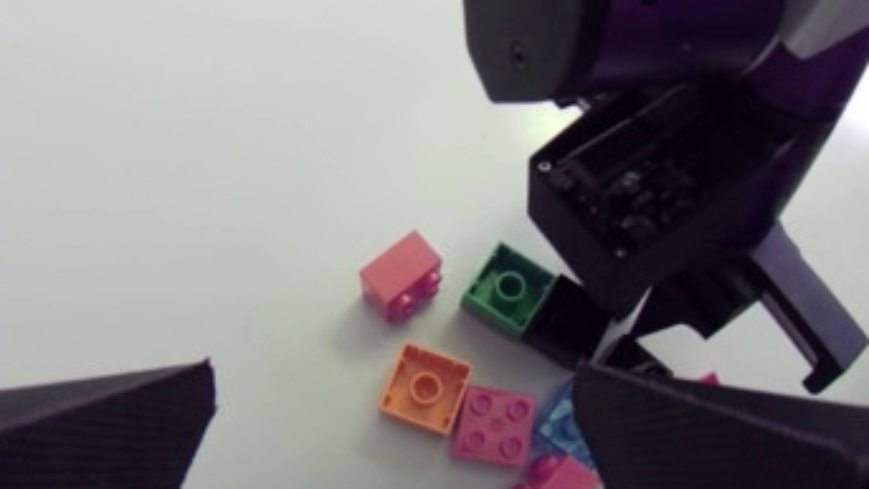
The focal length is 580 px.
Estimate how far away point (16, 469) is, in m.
0.051
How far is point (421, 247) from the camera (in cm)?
24.8
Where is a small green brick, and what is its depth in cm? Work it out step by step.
Location: (507, 287)
Opposite edges: (479, 274), (535, 308)
Size in pixels = √((535 - 479)² + (308 - 274)²) = 66 px
Real size ≈ 3.1 cm
Distance = focal length × real size / size in pixels = 580 × 3.1 / 66 = 27.2 cm
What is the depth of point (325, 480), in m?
0.237
